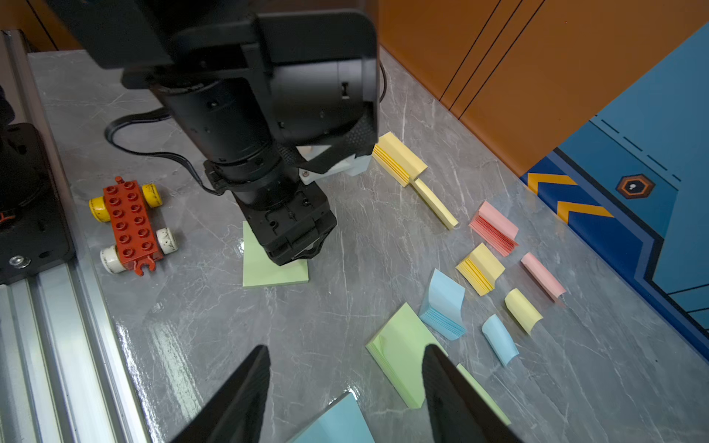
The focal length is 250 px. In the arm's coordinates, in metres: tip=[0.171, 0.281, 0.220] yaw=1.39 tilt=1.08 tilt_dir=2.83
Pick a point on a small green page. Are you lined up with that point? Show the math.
Small green page: pixel (264, 272)
Where the gripper would land if lowered straight down: (299, 384)
Error right in the picture ~ -0.056 m
Error up in the picture ~ 0.108 m
Picture right, in the arm's axes = (cos(yaw), sin(yaw)) = (cos(1.39), sin(1.39)) = (0.180, 0.984)
Picture up, in the arm's axes = (-sin(yaw), cos(yaw)) = (-0.984, 0.180)
Move = error right * picture right + error up * picture up = -0.056 * (0.180, 0.984) + 0.108 * (-0.984, 0.180) = (-0.116, -0.036) m
Target = tip + move = (0.171, 0.281) + (-0.116, -0.036) = (0.055, 0.245) m
Distance to move = sqrt((-0.116)**2 + (-0.036)**2) = 0.121 m
Lined up (within 0.02 m)? 0.121 >= 0.02, so no
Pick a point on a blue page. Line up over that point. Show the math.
Blue page: pixel (341, 425)
Where the gripper would land if lowered straight down: (299, 384)
Error right in the picture ~ 0.044 m
Error up in the picture ~ -0.032 m
Picture right, in the arm's axes = (cos(yaw), sin(yaw)) = (cos(1.39), sin(1.39)) = (0.180, 0.984)
Picture up, in the arm's axes = (-sin(yaw), cos(yaw)) = (-0.984, 0.180)
Move = error right * picture right + error up * picture up = 0.044 * (0.180, 0.984) + (-0.032) * (-0.984, 0.180) = (0.039, 0.038) m
Target = tip + move = (0.171, 0.281) + (0.039, 0.038) = (0.210, 0.319) m
Distance to move = sqrt(0.039**2 + 0.038**2) = 0.054 m
Lined up before moving (within 0.02 m)? 0.054 >= 0.02, so no
